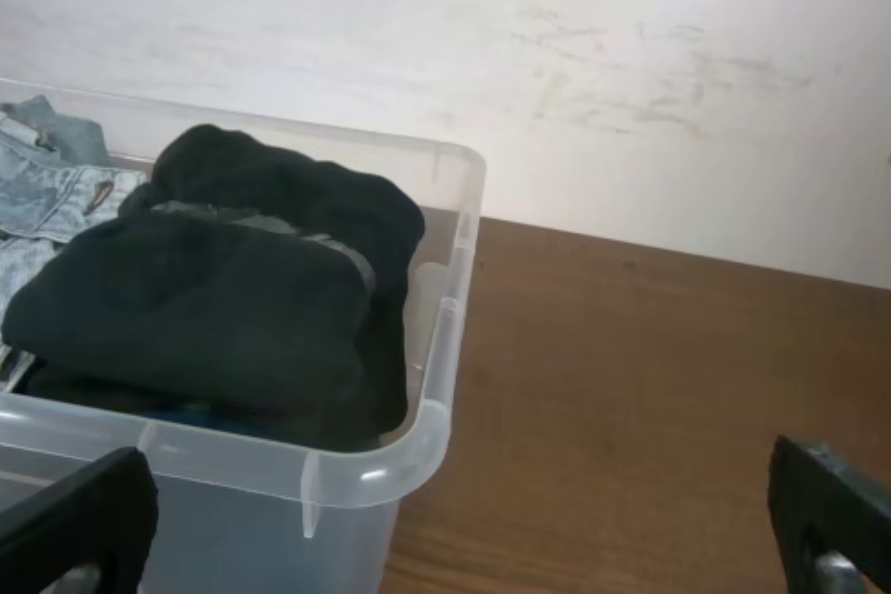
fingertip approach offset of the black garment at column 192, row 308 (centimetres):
9
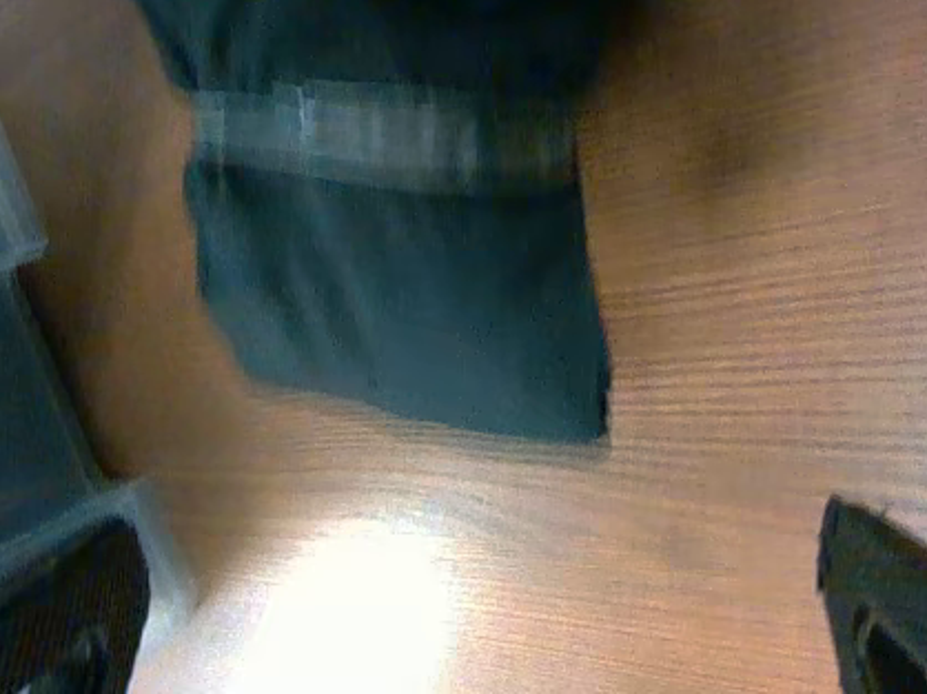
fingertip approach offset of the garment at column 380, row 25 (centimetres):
8
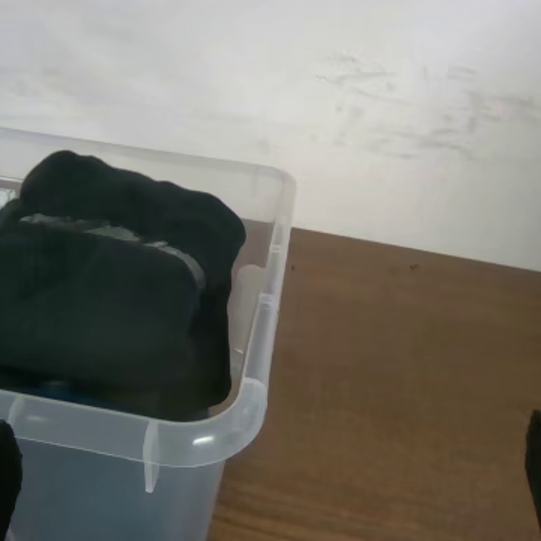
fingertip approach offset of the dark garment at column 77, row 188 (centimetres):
19
